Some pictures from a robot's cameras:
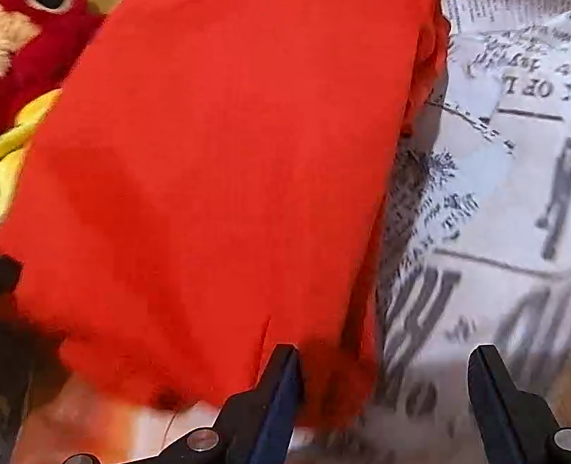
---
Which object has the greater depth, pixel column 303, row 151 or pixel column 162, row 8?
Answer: pixel column 162, row 8
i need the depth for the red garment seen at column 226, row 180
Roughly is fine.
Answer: approx. 17 cm
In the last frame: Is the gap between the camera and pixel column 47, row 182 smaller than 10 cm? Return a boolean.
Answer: false
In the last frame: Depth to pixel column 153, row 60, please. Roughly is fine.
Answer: approx. 22 cm
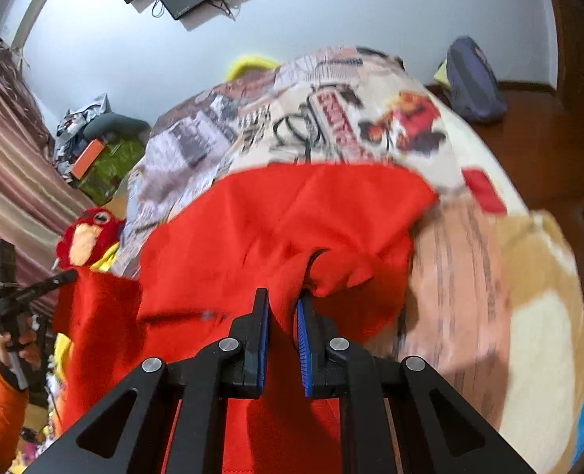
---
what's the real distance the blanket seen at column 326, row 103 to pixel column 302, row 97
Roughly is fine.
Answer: approx. 6 cm
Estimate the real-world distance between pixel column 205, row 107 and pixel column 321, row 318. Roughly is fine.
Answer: approx. 67 cm
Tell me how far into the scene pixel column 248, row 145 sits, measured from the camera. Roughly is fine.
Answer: approx. 48 cm
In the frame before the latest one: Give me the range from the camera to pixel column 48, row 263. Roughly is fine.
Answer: approx. 19 cm
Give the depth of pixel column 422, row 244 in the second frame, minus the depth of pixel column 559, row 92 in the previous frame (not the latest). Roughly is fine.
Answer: 8 cm
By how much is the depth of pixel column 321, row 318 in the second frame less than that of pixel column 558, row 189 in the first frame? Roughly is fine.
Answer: 3 cm
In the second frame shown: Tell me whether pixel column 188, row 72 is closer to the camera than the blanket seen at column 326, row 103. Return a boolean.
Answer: false
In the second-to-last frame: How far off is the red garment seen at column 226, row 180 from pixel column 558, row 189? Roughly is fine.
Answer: approx. 12 cm
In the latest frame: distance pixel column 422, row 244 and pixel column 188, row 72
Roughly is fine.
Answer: approx. 149 cm
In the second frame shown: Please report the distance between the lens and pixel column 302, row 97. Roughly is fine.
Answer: approx. 43 cm
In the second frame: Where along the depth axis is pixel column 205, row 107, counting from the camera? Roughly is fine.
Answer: approx. 58 cm
